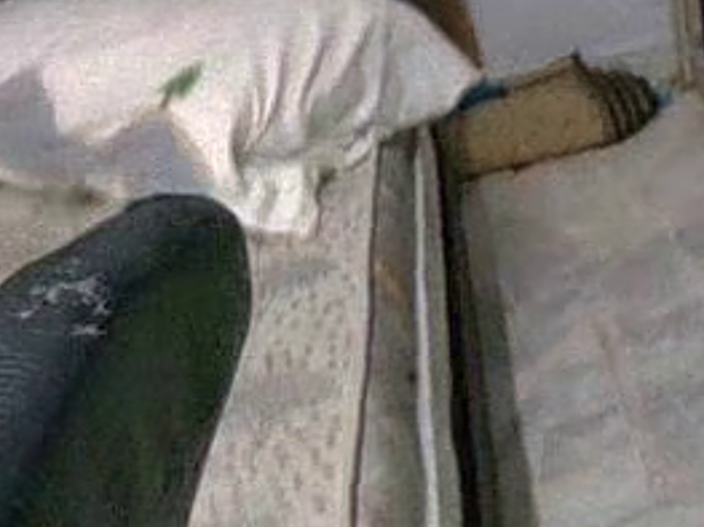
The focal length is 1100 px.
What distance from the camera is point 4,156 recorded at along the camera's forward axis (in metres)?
1.192

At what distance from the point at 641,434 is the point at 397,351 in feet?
1.567

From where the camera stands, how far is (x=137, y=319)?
0.262ft

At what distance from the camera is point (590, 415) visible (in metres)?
1.250

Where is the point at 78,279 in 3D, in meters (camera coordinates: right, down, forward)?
(-0.019, 0.001, 0.081)

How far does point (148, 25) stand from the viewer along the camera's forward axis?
1095 mm

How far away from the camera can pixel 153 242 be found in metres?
0.089

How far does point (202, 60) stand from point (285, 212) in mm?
173

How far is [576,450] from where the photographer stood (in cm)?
121.3

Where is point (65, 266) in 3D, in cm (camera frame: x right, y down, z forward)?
(-2.0, 0.0, 8.4)

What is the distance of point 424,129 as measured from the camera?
1.207 meters

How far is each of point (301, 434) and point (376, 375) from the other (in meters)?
0.076

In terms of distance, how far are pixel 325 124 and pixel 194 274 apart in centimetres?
96.6

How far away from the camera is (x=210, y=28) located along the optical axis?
1065 millimetres

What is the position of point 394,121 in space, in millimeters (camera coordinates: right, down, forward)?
(45, -144, 1106)

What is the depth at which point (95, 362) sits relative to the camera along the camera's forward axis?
74 millimetres
